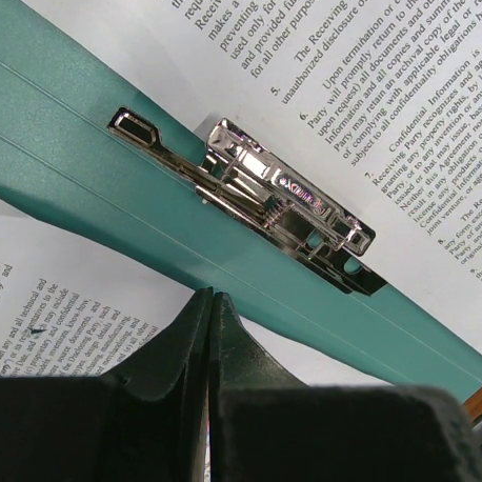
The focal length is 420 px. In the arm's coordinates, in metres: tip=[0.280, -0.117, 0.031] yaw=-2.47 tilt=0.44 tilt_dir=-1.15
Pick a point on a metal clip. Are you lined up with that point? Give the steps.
Metal clip: pixel (240, 177)
Where the gripper would land: (201, 270)
Gap right in the picture ≈ 0.013 m
Gap up in the picture ≈ 0.042 m
Picture right, in the arm's axes = (cos(yaw), sin(yaw)) = (cos(-2.47), sin(-2.47)) = (-0.783, -0.622)
Picture up, in the arm's axes = (-sin(yaw), cos(yaw)) = (0.622, -0.783)
Move = gap right × picture right + gap up × picture up = 0.013 × (-0.783, -0.622) + 0.042 × (0.622, -0.783) = (0.016, -0.041) m
Target = tip + move = (0.280, -0.117) + (0.016, -0.041) = (0.296, -0.158) m
Length of the move = √(0.016² + (-0.041)²) = 0.044 m
Lined up (within 0.02 m)? 0.044 ≥ 0.02, so no
